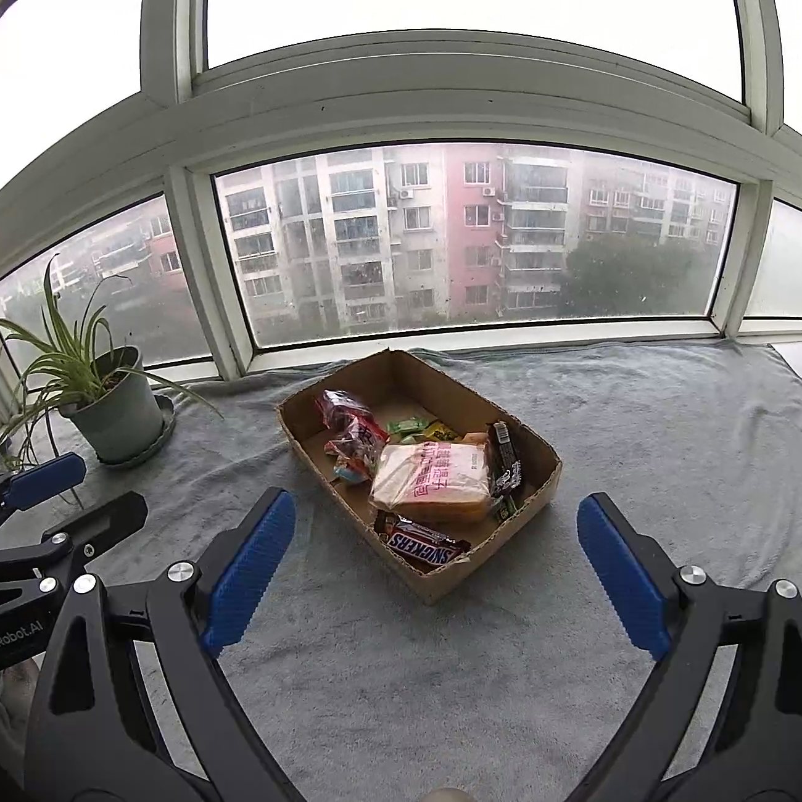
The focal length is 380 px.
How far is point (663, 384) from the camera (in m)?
0.481
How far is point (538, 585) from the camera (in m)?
0.280
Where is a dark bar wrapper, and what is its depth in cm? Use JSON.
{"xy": [408, 538], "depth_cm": 28.6}
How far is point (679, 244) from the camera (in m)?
0.506
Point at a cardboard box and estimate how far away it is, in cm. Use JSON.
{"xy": [398, 385], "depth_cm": 48.2}
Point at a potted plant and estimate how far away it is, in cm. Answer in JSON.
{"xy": [114, 402], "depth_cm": 34.0}
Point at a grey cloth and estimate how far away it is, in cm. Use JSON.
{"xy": [494, 691], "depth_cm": 21.1}
